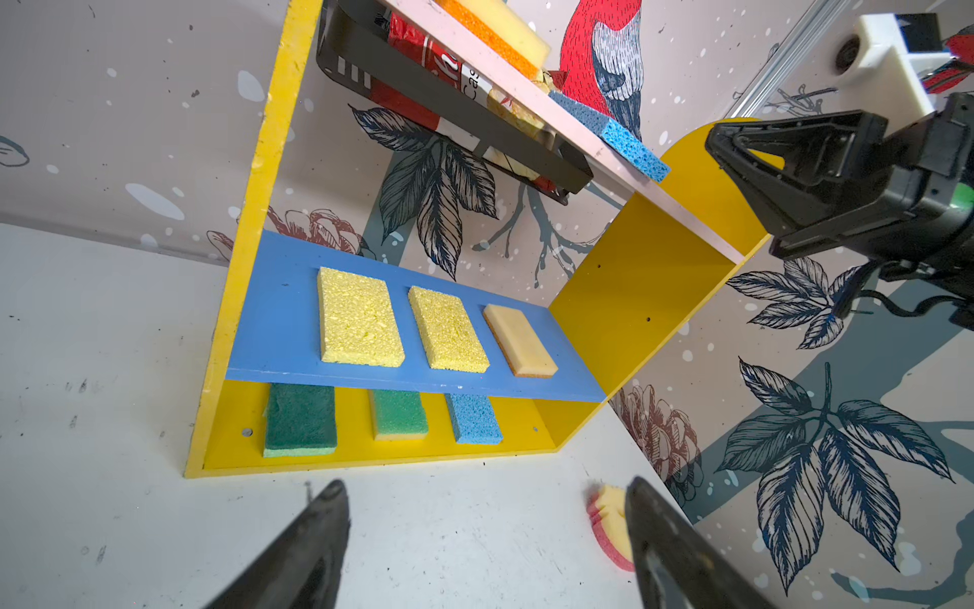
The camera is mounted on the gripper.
<question>Lateral shift needed to align the end effector with the blue board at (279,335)?</question>
<answer>18.3 centimeters left</answer>
<question>Relative to the gripper's current aim, how far over and up or down is the blue sponge at (603,125)?</question>
<answer>9.3 centimeters right; 7.9 centimeters up</answer>
<question>Along the gripper's forward direction, how far do the fingertips have left to the blue board?</question>
<answer>19.6 centimeters</answer>
<question>What is the remaining forward travel for the fingers to reach the blue sponge at (603,125)?</question>
<answer>23.3 centimeters</answer>
